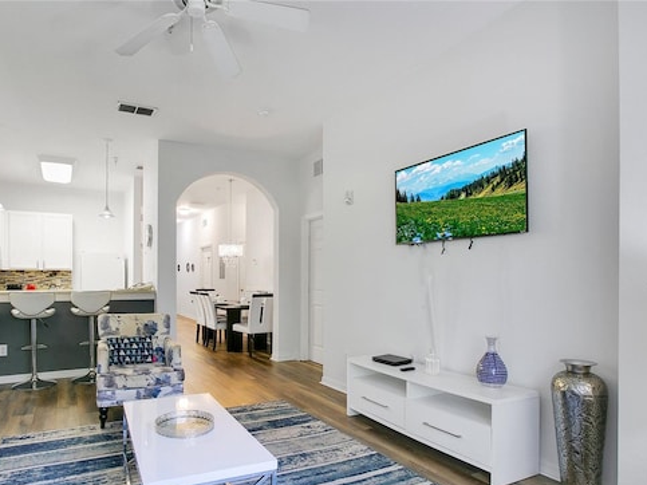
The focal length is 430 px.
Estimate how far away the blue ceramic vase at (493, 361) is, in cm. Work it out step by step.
Endpoints: (491, 336), (491, 386)
True size ≈ 31.4 cm
Size in pixels = 386 - 336 = 50 px
Depth = focal length * true size / size in pixels = 430 * 31.4 / 50 = 270.0 cm
